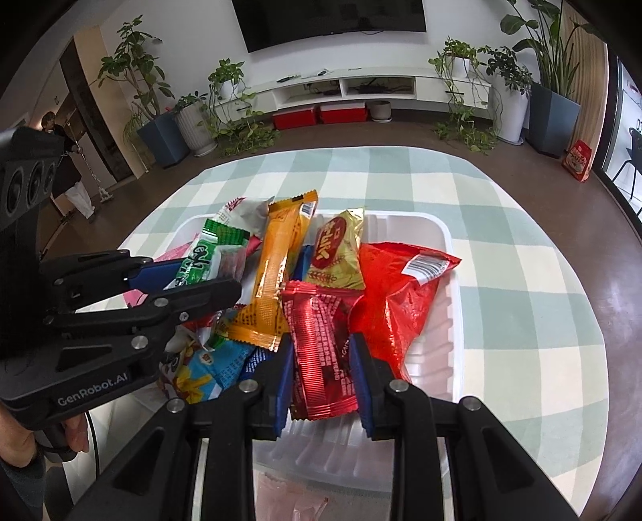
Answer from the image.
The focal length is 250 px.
Less than 0.5m from the camera: is that where the spot at [204, 179] is?
Answer:
Yep.
dist the spot at [186, 277] to the spot at [376, 420]? [m] Tell me briefly.
Answer:
About 0.113m.
Does the spot at [279, 386] fall at a range of less than 0.04m from the camera?
Answer:
Nope.
Relative to the camera, is the spot at [186, 277] nearer than the spot at [269, 180]?
Answer:
Yep.
